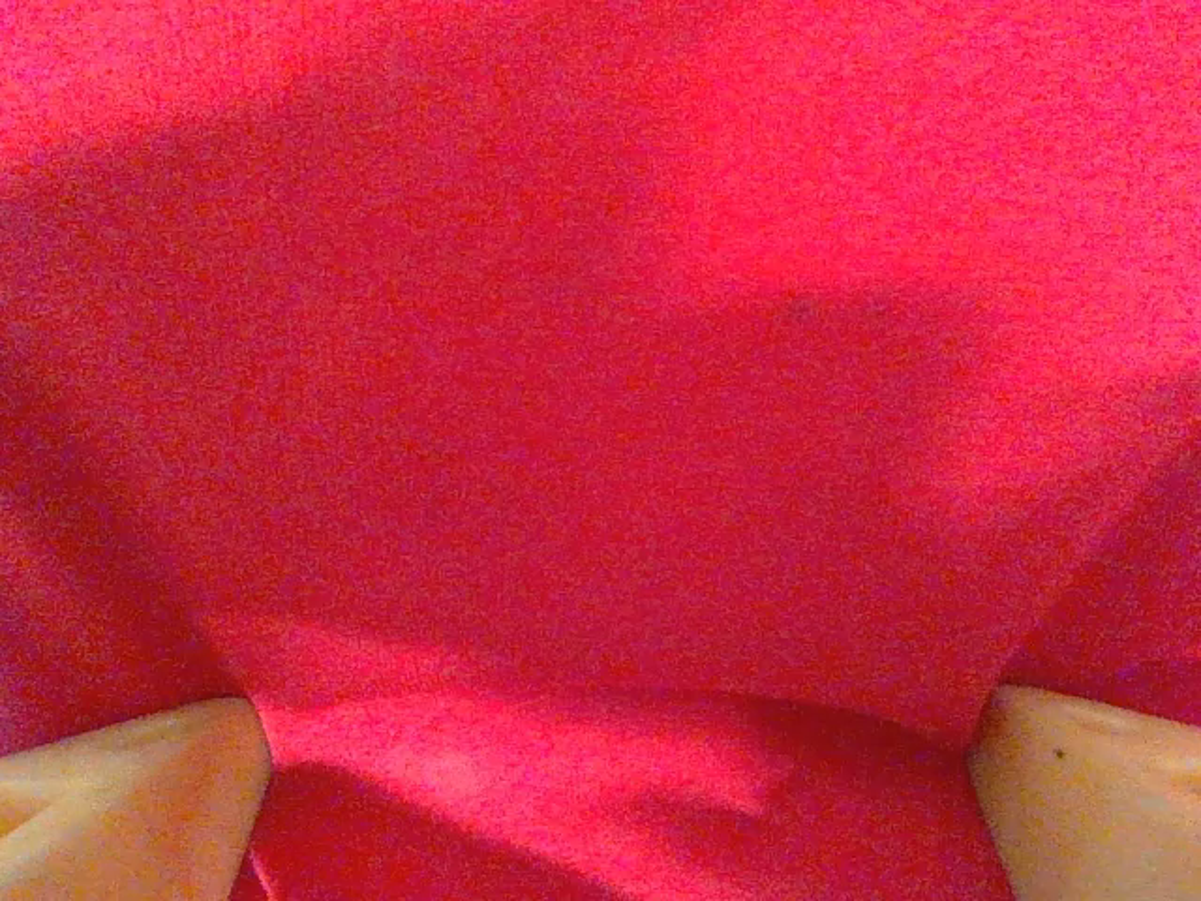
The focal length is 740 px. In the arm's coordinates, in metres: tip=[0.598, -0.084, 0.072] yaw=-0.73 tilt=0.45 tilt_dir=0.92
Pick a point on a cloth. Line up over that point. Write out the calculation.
Cloth: pixel (548, 449)
Where the gripper would land: (615, 729)
Error right in the picture: about -0.007 m
Error up in the picture: about 0.035 m
Picture right, in the arm's axes = (cos(yaw), sin(yaw)) = (cos(-0.73), sin(-0.73)) = (0.745, -0.667)
Picture up, in the arm's axes = (-sin(yaw), cos(yaw)) = (0.667, 0.745)
Move = error right * picture right + error up * picture up = -0.007 * (0.745, -0.667) + 0.035 * (0.667, 0.745) = (0.018, 0.031) m
New position = tip + move = (0.598, -0.084) + (0.018, 0.031) = (0.616, -0.053) m
Length of the move = sqrt(0.018^2 + 0.031^2) = 0.036 m
Lined up already (within 0.02 m)? 0.036 >= 0.02, so no
